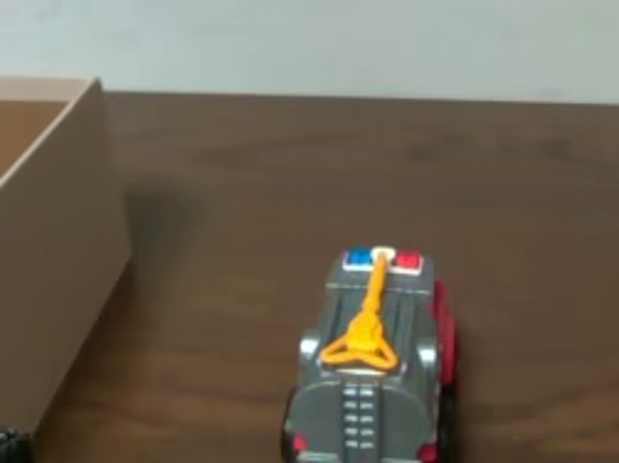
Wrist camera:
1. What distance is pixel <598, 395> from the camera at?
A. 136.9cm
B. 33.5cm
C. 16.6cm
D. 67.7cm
B. 33.5cm
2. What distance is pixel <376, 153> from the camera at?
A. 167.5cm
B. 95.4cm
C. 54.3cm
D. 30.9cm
C. 54.3cm
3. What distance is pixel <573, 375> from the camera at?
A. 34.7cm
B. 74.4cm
A. 34.7cm
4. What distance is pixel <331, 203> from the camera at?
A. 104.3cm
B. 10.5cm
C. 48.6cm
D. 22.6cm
C. 48.6cm
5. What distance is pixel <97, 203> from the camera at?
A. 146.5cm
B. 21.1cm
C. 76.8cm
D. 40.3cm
D. 40.3cm
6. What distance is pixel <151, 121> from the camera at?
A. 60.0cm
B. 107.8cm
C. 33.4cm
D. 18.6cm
A. 60.0cm
